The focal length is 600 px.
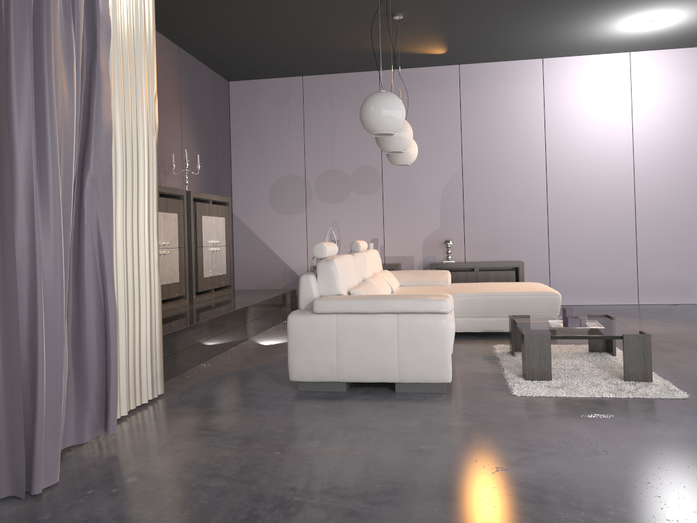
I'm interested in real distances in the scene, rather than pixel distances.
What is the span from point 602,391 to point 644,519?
1511mm

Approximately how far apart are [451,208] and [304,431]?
16.8ft

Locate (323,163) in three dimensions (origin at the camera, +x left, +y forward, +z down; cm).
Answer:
(32, 776, -88)

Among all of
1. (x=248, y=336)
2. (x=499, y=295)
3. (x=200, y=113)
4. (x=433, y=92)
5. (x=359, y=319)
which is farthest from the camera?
(x=433, y=92)

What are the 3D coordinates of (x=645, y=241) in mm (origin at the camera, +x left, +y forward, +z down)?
(-3510, 7122, 115)

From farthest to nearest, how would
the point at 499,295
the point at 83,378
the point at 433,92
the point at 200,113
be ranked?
1. the point at 433,92
2. the point at 200,113
3. the point at 499,295
4. the point at 83,378

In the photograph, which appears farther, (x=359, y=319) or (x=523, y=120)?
(x=523, y=120)

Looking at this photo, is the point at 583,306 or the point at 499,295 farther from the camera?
the point at 583,306

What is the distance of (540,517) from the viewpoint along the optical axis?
6.09ft

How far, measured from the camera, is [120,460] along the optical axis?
2.45 m

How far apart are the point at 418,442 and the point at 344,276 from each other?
146 centimetres

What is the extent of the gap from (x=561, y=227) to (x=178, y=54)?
4839mm

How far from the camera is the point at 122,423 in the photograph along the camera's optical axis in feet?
9.68

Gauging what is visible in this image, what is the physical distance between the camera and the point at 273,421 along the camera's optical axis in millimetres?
2928

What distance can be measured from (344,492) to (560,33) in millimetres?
5745

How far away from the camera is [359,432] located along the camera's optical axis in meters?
2.72

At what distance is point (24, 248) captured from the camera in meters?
2.15

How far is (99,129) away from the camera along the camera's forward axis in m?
2.64

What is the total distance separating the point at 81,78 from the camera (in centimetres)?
267

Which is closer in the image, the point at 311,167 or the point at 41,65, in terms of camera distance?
the point at 41,65

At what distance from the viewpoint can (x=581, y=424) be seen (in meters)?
2.74

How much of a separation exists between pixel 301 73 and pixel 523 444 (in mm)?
6072

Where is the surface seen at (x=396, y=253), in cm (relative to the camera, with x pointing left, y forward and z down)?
(-61, 760, 28)
